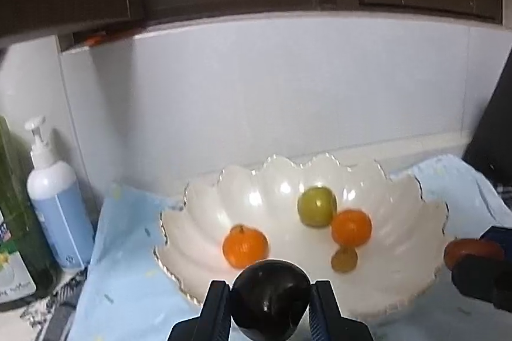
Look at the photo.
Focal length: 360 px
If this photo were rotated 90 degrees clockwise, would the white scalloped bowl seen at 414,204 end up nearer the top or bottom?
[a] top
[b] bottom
[b]
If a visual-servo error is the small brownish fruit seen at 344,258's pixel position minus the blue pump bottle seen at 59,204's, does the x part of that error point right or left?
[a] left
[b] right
[b]
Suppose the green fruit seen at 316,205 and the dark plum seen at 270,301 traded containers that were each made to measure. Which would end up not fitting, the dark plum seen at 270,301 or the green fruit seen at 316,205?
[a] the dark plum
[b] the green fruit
[b]
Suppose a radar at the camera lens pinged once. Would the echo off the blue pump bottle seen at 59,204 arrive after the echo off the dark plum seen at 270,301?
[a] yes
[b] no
[a]
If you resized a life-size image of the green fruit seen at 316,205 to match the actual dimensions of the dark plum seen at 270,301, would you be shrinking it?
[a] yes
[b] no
[a]
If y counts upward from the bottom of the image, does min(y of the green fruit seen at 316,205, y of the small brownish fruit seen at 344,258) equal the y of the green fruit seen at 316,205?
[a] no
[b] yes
[a]
